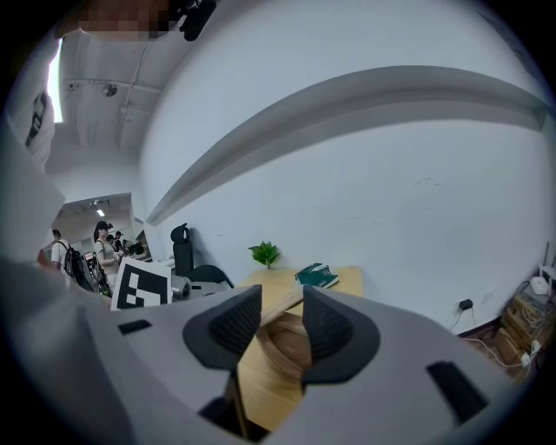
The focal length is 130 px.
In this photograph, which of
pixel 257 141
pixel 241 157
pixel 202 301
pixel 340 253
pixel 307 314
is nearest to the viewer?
pixel 202 301

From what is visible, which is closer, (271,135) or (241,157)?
(271,135)

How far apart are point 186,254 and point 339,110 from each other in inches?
56.93

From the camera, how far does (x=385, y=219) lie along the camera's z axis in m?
0.457

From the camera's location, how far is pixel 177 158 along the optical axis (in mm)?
807

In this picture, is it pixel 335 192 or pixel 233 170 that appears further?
pixel 233 170

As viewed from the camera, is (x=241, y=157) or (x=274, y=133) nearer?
(x=274, y=133)

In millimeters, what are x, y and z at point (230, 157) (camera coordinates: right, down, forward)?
(-317, -420, 773)

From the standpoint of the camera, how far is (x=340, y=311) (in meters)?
0.063

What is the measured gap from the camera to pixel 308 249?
0.650 m

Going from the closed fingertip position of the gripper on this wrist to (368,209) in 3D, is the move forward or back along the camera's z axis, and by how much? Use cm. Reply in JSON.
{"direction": "forward", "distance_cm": 37.8}

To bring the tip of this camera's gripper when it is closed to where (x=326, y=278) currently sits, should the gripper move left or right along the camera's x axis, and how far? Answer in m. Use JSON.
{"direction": "right", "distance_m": 0.192}

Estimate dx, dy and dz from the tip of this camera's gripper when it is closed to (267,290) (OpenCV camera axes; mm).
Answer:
(-50, 271, 468)

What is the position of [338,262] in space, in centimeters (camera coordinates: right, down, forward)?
(28.6, 19.3, 58.7)

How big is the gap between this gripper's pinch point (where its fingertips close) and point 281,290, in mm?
510

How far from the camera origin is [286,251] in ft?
2.348

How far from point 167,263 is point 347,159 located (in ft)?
7.261

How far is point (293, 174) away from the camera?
60.9 centimetres

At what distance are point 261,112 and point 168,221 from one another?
1.972 meters

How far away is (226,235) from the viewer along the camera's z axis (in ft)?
3.074

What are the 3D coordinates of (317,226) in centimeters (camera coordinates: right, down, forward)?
(18.1, 2.0, 60.5)

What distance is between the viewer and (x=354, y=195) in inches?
19.72

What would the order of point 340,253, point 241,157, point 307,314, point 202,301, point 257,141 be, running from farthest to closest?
point 241,157 → point 257,141 → point 340,253 → point 307,314 → point 202,301

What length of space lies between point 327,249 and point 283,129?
630 mm

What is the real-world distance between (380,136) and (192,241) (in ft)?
5.569

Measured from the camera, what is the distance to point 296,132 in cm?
55.4

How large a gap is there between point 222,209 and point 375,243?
3.089 ft
